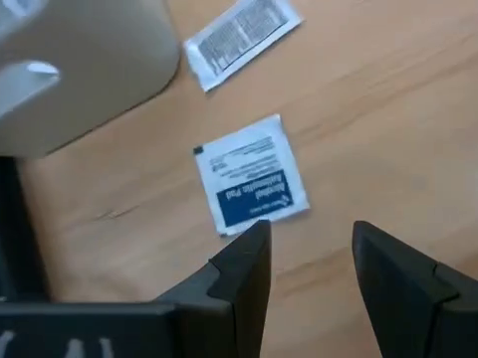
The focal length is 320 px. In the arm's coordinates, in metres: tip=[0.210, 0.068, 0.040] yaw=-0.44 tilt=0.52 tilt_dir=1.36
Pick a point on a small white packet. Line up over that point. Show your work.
Small white packet: pixel (251, 179)
Going straight down, the gripper lands at: (320, 235)
Error right in the picture ≈ -0.033 m
Error up in the picture ≈ 0.028 m
Picture right, in the arm's axes = (cos(yaw), sin(yaw)) = (cos(-0.44), sin(-0.44)) = (0.905, -0.426)
Picture up, in the arm's axes = (-sin(yaw), cos(yaw)) = (0.426, 0.905)
Move = error right * picture right + error up * picture up = -0.033 * (0.905, -0.426) + 0.028 * (0.426, 0.905) = (-0.018, 0.039) m
Target = tip + move = (0.210, 0.068) + (-0.018, 0.039) = (0.192, 0.107) m
Distance to move = sqrt((-0.018)^2 + 0.039^2) = 0.043 m
Already lined up (within 0.02 m)? 0.043 >= 0.02, so no
